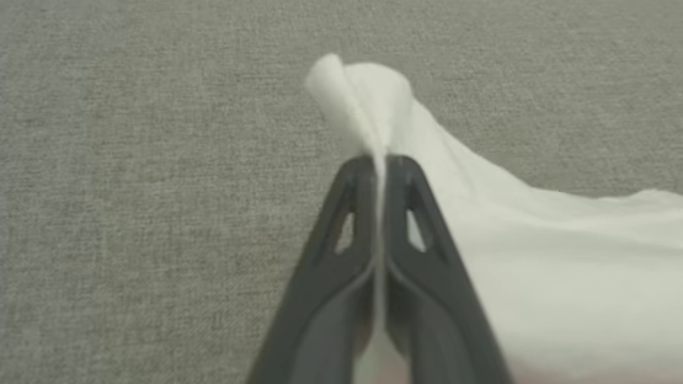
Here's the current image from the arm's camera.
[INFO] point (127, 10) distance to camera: 8 inches
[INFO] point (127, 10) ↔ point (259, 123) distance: 3 inches
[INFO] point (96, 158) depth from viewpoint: 6 inches
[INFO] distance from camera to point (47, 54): 7 inches
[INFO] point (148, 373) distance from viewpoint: 5 inches
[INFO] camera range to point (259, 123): 7 inches
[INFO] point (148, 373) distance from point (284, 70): 4 inches
